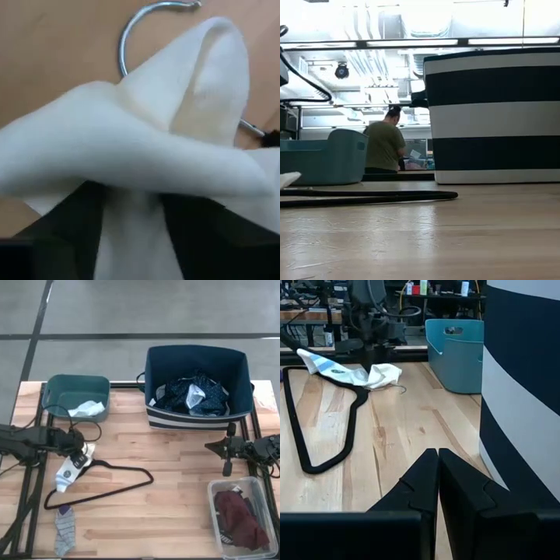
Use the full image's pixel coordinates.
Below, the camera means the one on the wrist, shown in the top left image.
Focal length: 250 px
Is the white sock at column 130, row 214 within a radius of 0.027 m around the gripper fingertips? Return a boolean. True
